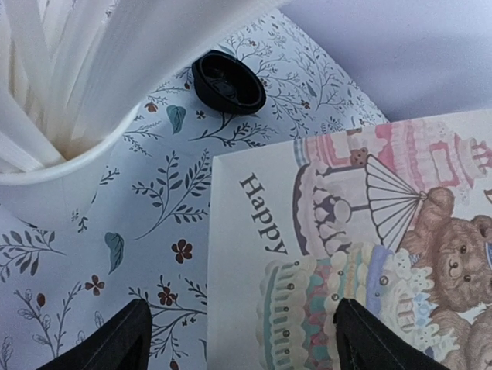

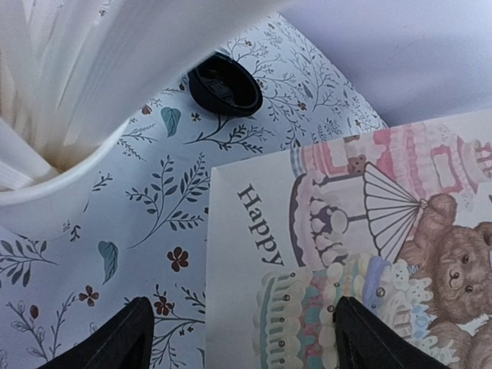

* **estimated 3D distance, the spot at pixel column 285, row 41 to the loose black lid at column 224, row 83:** 243 mm
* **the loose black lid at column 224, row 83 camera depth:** 280 mm
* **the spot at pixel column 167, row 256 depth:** 173 mm
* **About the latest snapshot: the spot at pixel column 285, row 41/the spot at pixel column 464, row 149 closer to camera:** the spot at pixel column 464, row 149
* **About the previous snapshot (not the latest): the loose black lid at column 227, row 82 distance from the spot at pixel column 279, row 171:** 202 mm
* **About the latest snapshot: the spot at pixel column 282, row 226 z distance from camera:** 107 mm
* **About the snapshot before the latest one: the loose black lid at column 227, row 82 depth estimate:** 284 mm
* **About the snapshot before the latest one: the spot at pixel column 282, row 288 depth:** 101 mm
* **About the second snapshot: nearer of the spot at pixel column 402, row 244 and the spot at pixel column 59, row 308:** the spot at pixel column 402, row 244
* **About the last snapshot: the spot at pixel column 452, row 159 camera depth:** 84 mm
